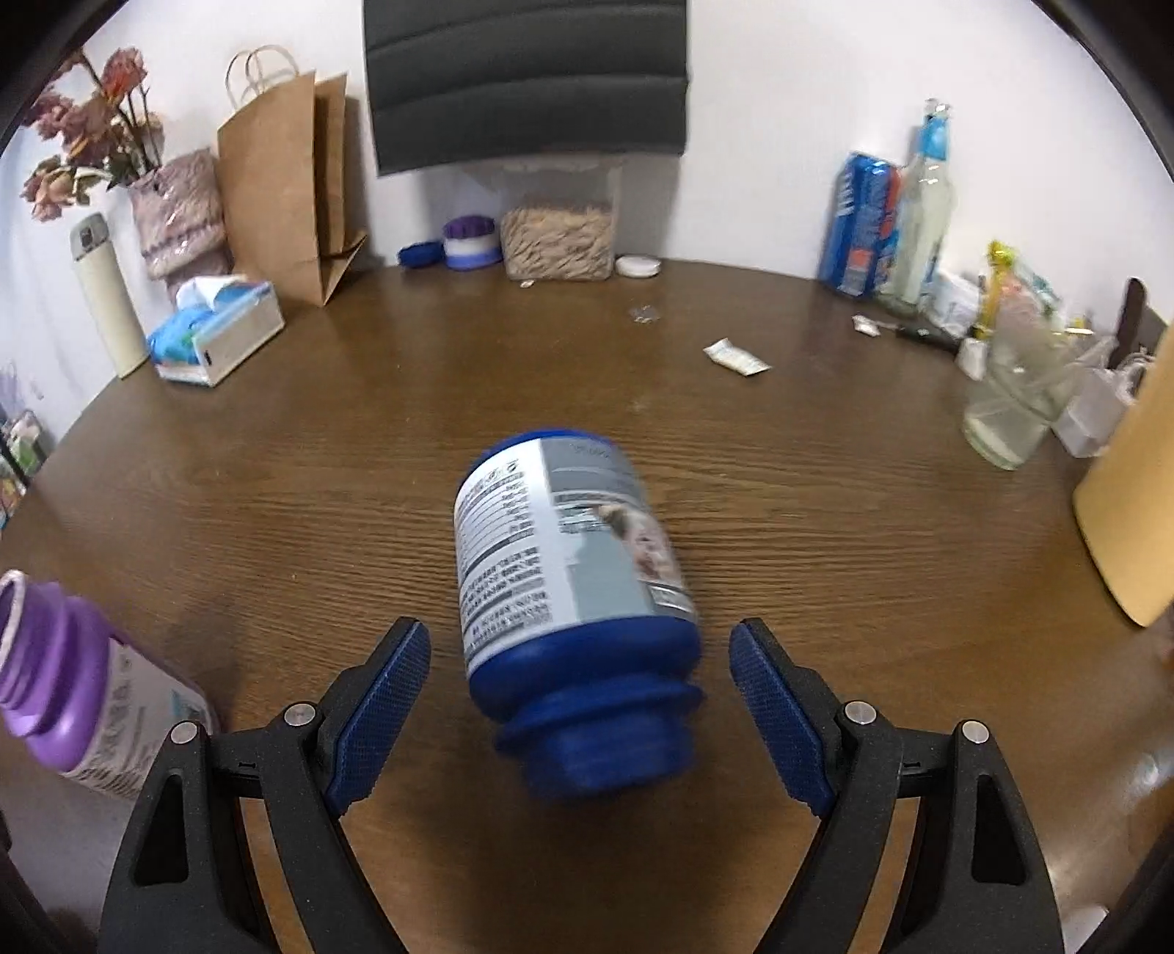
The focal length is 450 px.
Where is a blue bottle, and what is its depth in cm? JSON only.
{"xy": [580, 634], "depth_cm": 9.0}
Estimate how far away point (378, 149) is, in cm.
26.5
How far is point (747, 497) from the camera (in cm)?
19.9
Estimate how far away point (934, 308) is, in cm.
35.2
